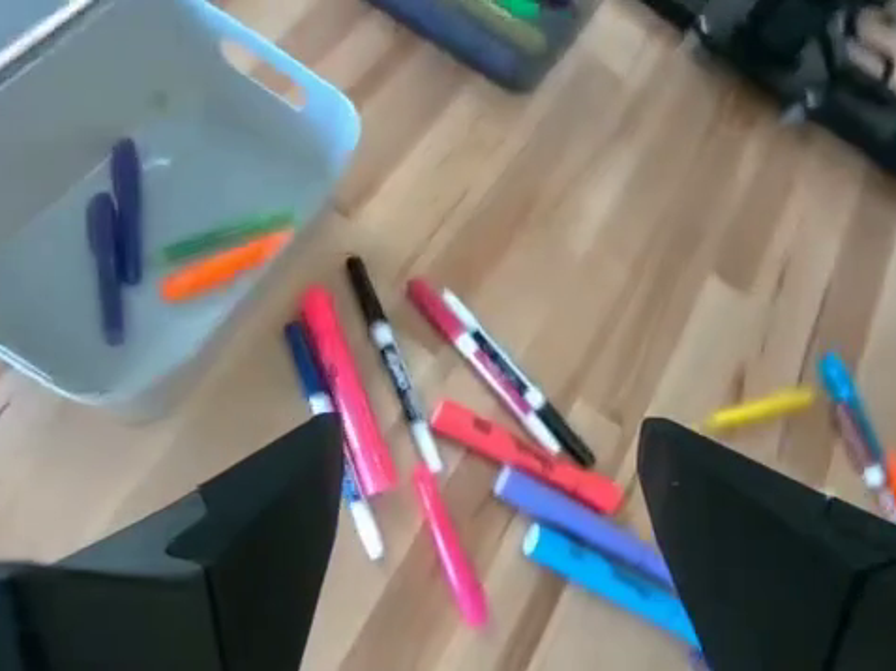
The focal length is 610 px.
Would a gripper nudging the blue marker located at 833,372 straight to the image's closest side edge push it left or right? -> right
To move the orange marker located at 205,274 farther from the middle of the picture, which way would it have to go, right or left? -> left
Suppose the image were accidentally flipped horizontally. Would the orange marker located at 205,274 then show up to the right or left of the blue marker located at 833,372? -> right
